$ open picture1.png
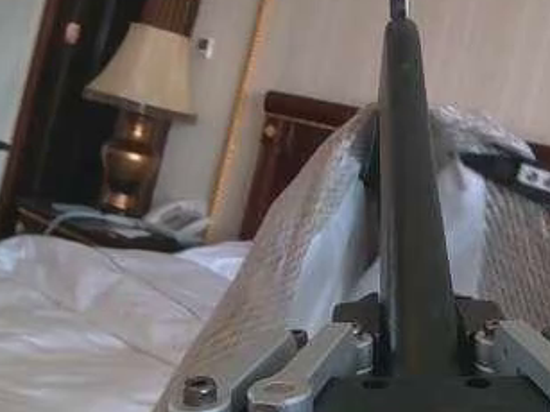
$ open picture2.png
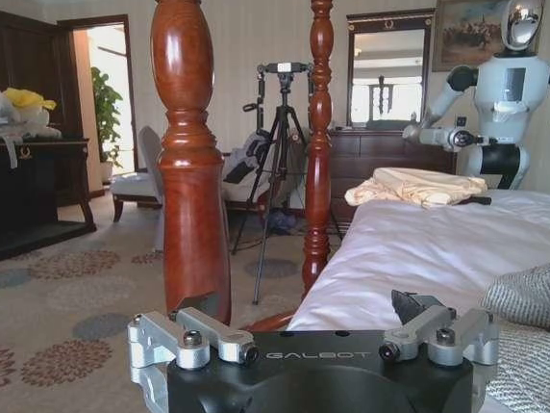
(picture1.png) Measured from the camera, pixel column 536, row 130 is 199cm away.
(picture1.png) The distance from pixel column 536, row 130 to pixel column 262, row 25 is 120cm.
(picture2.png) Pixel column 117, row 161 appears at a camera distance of 551cm.
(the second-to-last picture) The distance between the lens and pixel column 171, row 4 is 308cm.
